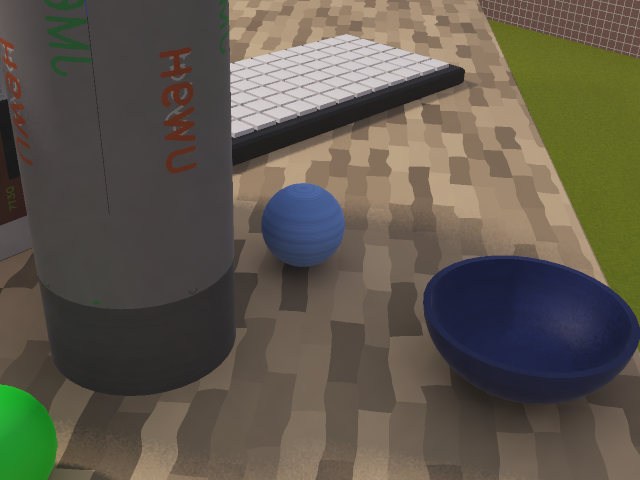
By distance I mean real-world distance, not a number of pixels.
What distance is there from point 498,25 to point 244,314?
380.1 cm

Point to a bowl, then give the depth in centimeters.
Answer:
(529,328), 33.5 centimeters

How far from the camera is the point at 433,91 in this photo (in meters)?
0.607

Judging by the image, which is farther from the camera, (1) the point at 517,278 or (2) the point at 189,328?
(1) the point at 517,278

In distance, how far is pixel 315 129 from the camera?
522 millimetres

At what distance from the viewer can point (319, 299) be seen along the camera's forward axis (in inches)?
14.08

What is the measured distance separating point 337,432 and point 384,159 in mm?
249

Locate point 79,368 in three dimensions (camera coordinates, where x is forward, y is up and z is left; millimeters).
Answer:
(295, -49, 91)

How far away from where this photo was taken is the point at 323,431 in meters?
0.284

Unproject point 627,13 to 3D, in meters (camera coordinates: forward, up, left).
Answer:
(3.421, 0.991, -1.345)

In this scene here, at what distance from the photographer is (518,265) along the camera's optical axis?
1.109ft

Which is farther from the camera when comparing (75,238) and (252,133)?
(252,133)

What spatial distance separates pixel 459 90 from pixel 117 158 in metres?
0.422

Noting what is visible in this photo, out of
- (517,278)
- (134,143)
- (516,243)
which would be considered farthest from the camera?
(516,243)

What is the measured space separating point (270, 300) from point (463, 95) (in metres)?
0.321

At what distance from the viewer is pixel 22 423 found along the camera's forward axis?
0.766 feet

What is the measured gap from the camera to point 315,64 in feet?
2.003

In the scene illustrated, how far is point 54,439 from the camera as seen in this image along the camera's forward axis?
245 mm
